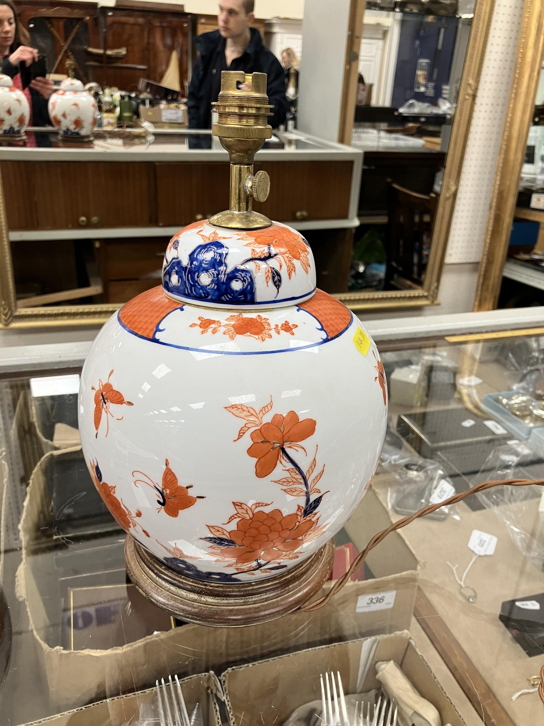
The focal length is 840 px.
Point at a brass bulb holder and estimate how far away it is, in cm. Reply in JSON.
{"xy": [243, 146], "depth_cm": 53.8}
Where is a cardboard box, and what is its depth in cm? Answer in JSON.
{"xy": [191, 640], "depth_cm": 61.9}
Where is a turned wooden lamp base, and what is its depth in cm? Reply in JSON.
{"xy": [226, 595], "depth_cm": 61.0}
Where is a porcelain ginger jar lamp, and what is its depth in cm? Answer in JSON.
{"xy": [231, 407], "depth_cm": 50.6}
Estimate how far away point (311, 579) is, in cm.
64.3
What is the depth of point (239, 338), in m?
0.520
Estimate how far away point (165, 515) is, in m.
0.534
